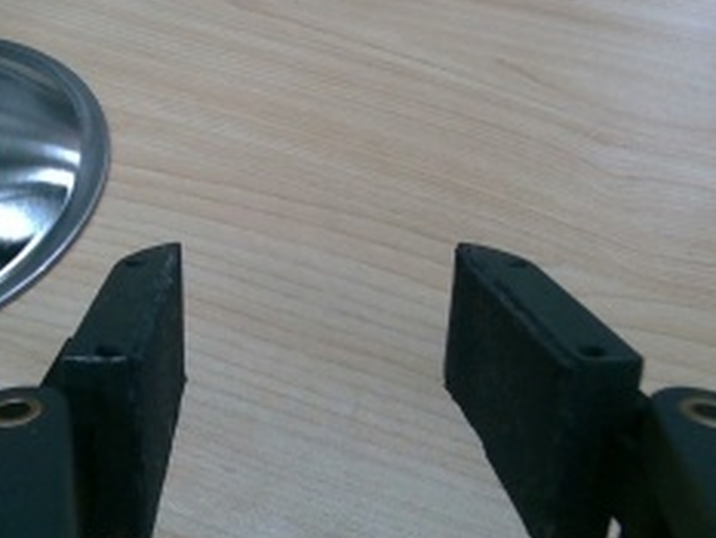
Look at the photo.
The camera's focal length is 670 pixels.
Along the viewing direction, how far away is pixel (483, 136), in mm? ~252 millimetres
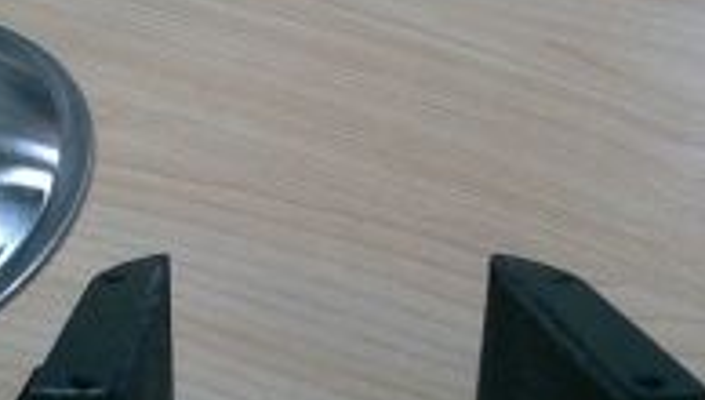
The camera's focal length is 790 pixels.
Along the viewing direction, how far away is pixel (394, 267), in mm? ~217 millimetres
